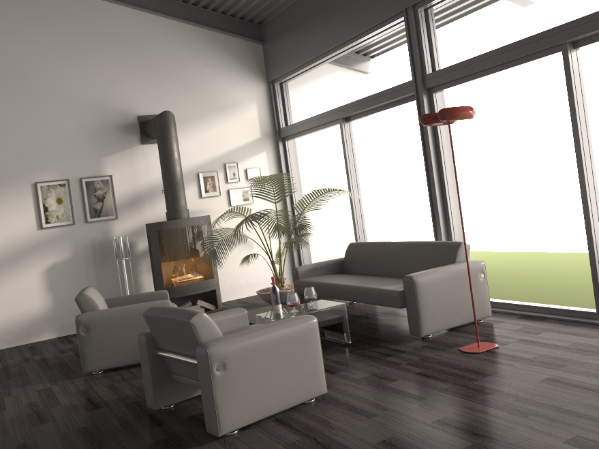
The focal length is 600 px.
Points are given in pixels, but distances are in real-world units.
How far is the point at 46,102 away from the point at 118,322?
3546mm

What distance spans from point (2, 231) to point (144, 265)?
1.76 metres

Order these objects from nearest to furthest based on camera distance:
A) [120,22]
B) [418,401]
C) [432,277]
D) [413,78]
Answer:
[418,401]
[432,277]
[413,78]
[120,22]

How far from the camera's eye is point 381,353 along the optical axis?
15.7 ft

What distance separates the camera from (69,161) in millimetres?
7524

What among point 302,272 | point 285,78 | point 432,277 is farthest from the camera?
point 285,78

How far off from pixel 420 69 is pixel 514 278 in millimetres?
2875

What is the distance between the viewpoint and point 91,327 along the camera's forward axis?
524 cm

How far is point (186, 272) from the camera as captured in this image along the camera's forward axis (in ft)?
25.9

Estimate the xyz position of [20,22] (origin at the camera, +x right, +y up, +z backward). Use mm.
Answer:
(-3432, 2492, -7276)

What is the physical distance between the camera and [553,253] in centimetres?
901

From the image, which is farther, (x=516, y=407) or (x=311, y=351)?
(x=311, y=351)

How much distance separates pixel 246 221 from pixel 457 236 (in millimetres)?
2382

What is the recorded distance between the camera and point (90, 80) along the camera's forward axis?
7.67 meters

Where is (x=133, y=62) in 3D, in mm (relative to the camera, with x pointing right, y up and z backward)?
(-2212, 2166, -7949)

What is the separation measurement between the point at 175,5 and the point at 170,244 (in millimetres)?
3393

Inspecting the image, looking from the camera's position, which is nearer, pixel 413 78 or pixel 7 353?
pixel 413 78

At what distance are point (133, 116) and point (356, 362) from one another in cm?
490

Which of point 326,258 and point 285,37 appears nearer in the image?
point 285,37

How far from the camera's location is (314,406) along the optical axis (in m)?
3.77

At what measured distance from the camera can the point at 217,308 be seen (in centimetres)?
795

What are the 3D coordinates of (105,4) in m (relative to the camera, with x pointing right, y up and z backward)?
(-2.55, 2.89, -7.78)

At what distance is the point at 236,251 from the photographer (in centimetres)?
859
